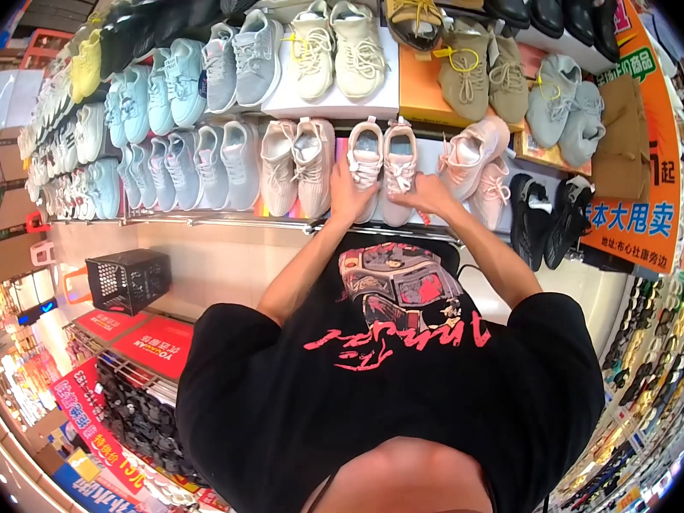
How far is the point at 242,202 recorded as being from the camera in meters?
0.646

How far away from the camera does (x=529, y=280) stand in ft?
1.193

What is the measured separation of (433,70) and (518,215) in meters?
0.383

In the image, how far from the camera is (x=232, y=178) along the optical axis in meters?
0.593

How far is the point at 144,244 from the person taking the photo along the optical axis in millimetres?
1791

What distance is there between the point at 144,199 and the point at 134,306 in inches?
43.41

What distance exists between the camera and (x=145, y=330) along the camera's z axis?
144.9 cm

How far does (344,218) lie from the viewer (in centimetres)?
50.5

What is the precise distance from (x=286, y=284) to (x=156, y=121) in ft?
1.867

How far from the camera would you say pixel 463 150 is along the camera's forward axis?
1.372 feet

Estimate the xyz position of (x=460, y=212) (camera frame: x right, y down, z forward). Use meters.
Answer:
(0.217, -0.079, 0.441)

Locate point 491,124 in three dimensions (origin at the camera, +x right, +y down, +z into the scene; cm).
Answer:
(28.6, -25.0, 39.6)

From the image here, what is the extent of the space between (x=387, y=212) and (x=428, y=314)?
1.114 ft

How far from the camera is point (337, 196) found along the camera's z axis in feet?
1.682

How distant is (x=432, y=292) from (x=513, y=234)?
405mm

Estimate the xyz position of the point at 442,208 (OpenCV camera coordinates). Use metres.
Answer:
(0.185, -0.088, 0.456)

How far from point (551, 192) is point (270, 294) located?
738 mm

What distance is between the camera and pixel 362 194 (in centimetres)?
53.5
